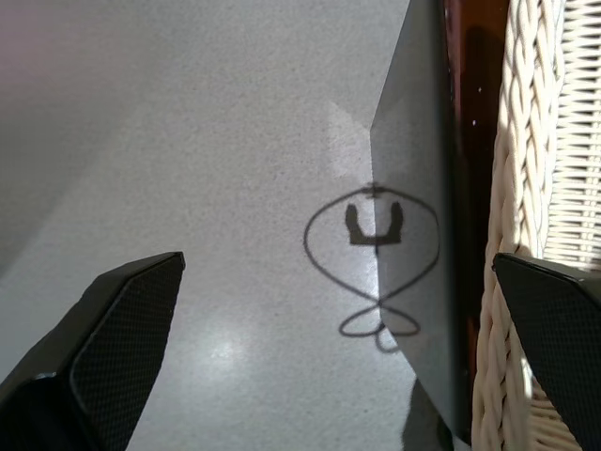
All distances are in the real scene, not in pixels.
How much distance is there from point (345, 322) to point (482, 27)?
18.01 inches

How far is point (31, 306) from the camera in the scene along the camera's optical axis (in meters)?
0.722

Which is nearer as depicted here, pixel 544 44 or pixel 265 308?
pixel 544 44

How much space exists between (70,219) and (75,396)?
2.464ft

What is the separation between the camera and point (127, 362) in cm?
8.1

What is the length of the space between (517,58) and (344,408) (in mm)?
530

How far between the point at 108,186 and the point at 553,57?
2.307 ft

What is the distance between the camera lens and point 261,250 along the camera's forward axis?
0.583 meters

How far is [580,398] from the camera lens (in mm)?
76

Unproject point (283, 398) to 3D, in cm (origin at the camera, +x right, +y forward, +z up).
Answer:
(-2.2, 56.8, -26.3)

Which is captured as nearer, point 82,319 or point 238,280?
point 82,319

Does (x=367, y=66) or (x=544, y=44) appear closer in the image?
(x=544, y=44)

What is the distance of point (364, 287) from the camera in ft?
1.758

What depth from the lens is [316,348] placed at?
0.555 m

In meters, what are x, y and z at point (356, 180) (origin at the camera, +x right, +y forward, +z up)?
(0.086, 0.541, 0.070)

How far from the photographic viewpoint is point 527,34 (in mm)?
117

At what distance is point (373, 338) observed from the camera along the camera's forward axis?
53.1 centimetres

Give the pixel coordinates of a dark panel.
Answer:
(461, 142)
